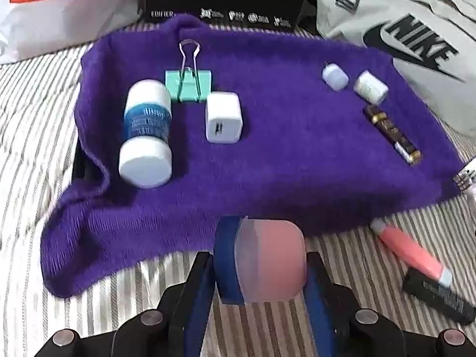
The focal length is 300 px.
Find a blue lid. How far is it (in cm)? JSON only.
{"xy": [227, 261], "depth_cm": 10.7}
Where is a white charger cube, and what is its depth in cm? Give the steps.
Pixel: (223, 124)
Edge pixels: (224, 91), (224, 144)
Apparent span = 144 - 91 = 53 px
True span ~ 4.2 cm
Distance = focal length * true span / apparent span = 300 * 4.2 / 53 = 23.8 cm
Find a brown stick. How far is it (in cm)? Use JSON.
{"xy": [392, 134], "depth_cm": 28.1}
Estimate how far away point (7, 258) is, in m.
0.15
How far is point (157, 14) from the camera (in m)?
0.33
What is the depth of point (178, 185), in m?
0.20
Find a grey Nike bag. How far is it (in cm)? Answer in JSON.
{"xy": [432, 40], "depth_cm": 29.7}
